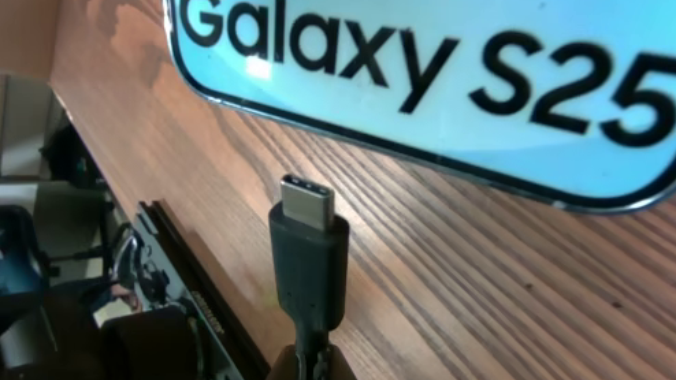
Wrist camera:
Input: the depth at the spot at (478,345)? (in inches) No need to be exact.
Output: 8in.
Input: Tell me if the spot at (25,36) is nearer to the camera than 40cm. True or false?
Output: False.
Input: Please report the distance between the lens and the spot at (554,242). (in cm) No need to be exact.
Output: 18cm.
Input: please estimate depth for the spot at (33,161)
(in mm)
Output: 1987mm.
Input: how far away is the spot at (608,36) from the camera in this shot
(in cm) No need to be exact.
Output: 4cm.
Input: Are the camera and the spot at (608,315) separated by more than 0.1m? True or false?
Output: True.
